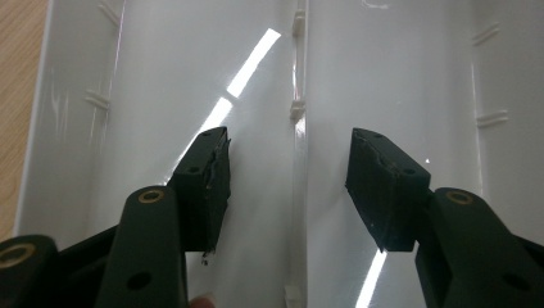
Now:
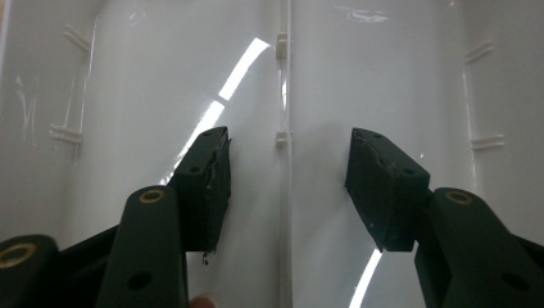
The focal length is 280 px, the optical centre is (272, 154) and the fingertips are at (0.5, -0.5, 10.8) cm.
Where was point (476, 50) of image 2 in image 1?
[483, 32]
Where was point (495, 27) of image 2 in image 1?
[504, 10]
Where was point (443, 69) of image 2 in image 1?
[451, 53]
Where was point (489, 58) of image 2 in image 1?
[496, 39]
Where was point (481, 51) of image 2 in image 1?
[488, 33]
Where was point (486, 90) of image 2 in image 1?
[494, 71]
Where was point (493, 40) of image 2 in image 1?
[500, 21]
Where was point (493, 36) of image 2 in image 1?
[500, 18]
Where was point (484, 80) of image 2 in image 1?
[492, 61]
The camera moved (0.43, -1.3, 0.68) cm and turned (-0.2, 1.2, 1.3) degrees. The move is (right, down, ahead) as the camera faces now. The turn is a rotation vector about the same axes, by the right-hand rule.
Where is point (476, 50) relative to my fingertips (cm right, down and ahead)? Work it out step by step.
In image 1: (483, 32)
Lens distortion: small
Without the rotation = (483, 32) rotated by (0.2, -1.2, -1.3) degrees = (471, 28)
Disparity in y = 28 - 50 = -22 px
Pixels from centre = 28 - 154 = -126 px
Depth = (focal length * move down - pixels from centre * move ahead) / disparity = (280 * (-1.3) - (-126) * 0.68) / (-22) = (-364 - (-85.68)) / (-22) = -278.32 / (-22) = 12.7 cm
Right of the camera = (x - centre x) * depth / focal length = (476 - 272) * 12.7 / 280 = 9.3 cm
Down from the camera = (y - centre y) * depth / focal length = (50 - 154) * 12.7 / 280 = -4.7 cm
From the fingertips = (right, down, depth) - fingertips = (9.3, -4.7, 12.7) - (0.5, -0.5, 10.8) = (8.8, -4.2, 1.9) cm
Between the fingers? no
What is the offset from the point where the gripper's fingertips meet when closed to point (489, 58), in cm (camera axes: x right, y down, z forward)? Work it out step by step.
In image 1: (496, 39)
Lens distortion: small
Without the rotation = (496, 39) rotated by (0.2, -1.2, -1.3) degrees = (484, 35)
Disparity in y = 35 - 58 = -23 px
Pixels from centre = 35 - 154 = -119 px
Depth = (focal length * move down - pixels from centre * move ahead) / disparity = (280 * (-1.3) - (-119) * 0.68) / (-23) = (-364 - (-80.92)) / (-23) = -283.08 / (-23) = 12.3 cm
Right of the camera: about 9.7 cm
Down from the camera: about -4.3 cm
From the fingertips = (right, down, depth) - fingertips = (9.7, -4.3, 12.3) - (0.5, -0.5, 10.8) = (9.2, -3.8, 1.5) cm
Between the fingers? no
